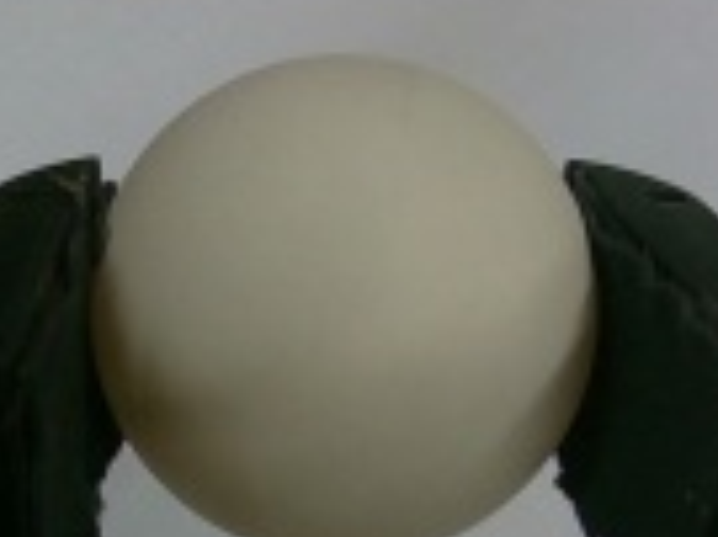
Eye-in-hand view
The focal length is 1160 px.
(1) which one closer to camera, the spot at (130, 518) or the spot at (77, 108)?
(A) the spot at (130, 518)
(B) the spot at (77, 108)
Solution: A
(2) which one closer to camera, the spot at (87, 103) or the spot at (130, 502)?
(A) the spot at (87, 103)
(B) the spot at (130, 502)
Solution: B
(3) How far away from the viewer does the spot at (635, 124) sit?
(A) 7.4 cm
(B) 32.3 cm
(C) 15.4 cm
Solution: B
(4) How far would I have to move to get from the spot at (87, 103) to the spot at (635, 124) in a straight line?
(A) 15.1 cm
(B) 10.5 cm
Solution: A
